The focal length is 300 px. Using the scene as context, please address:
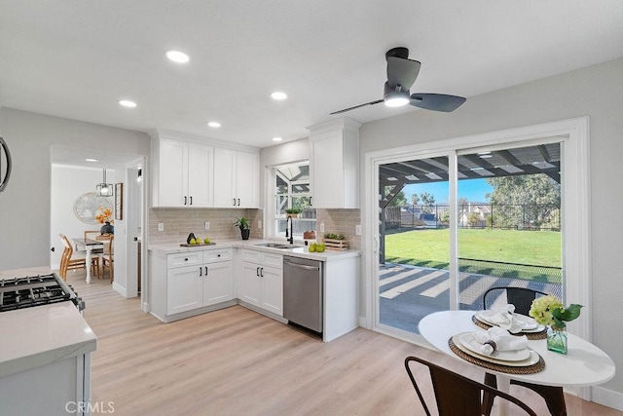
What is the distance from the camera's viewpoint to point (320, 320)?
11.2ft

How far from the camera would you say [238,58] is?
222 centimetres

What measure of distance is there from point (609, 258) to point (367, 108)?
94.4 inches

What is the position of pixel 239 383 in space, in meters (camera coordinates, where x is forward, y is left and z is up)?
(2.56, 0.60, -1.47)

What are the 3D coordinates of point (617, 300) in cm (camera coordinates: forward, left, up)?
(224, -225, -68)

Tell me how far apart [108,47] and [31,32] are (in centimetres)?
40

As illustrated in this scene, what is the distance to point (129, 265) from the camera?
5086mm

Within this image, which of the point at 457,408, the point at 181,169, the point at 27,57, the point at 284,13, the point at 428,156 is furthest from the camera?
the point at 181,169

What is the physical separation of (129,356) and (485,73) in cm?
413

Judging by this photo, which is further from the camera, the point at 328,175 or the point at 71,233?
the point at 71,233

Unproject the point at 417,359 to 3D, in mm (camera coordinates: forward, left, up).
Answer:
(1423, -493, -709)

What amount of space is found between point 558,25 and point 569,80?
84 centimetres

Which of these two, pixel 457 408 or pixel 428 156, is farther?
pixel 428 156

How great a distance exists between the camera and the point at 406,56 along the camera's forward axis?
2125mm

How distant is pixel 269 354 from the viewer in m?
3.08

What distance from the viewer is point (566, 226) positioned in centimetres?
249

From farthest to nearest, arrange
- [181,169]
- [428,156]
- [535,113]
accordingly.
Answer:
[181,169]
[428,156]
[535,113]

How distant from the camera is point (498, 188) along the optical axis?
2.92m

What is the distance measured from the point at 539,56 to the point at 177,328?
4435mm

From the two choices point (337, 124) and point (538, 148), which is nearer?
point (538, 148)

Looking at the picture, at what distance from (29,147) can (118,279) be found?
9.60 feet

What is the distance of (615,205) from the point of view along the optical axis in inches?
88.8

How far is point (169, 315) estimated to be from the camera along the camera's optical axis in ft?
12.9
